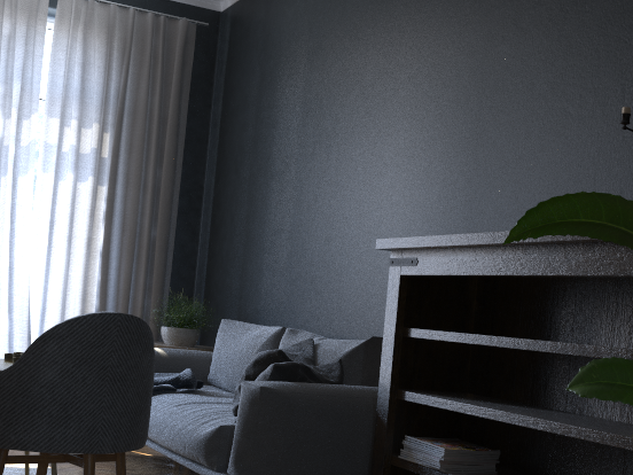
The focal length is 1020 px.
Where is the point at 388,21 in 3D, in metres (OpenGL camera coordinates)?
(0.35, 1.05, -5.00)

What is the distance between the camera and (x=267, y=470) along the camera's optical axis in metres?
3.68

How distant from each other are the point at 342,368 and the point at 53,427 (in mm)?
1389

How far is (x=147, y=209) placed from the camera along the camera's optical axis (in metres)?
6.80

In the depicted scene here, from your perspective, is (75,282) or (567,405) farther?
(75,282)

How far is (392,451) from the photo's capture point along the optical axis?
3.78m

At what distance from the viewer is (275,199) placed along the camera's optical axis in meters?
6.02

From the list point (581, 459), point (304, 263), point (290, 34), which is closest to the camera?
point (581, 459)

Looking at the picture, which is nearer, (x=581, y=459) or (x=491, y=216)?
(x=581, y=459)

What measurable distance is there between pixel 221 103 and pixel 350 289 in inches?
98.9

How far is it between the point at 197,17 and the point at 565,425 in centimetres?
507

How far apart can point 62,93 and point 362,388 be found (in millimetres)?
3584

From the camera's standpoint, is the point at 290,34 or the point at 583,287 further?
the point at 290,34

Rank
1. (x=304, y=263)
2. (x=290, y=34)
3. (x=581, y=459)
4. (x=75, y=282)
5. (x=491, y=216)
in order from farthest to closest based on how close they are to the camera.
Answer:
(x=75, y=282)
(x=290, y=34)
(x=304, y=263)
(x=491, y=216)
(x=581, y=459)

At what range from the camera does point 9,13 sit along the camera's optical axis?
651 cm

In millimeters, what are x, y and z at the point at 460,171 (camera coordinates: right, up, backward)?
(601, 274, -4258)

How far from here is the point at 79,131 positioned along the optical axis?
21.8 ft

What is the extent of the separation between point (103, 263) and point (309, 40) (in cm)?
203

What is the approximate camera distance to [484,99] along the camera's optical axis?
13.7 ft

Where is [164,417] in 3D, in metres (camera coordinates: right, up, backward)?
(-0.67, -0.80, -4.48)

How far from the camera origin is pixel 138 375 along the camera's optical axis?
3.33 m

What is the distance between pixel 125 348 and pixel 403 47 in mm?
2259

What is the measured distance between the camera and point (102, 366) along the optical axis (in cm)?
321
